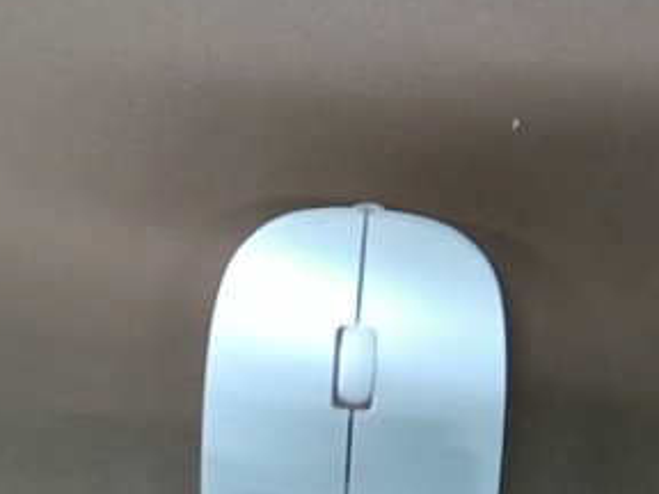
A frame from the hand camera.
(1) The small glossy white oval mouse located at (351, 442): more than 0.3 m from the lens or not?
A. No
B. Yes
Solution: A. No
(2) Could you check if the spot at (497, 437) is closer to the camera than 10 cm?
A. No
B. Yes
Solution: A. No
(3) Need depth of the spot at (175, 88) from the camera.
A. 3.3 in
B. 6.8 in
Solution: B. 6.8 in
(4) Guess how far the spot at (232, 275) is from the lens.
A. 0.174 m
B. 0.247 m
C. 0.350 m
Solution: A. 0.174 m
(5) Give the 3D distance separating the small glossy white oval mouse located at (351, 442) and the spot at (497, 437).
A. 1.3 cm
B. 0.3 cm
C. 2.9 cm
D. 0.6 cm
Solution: C. 2.9 cm
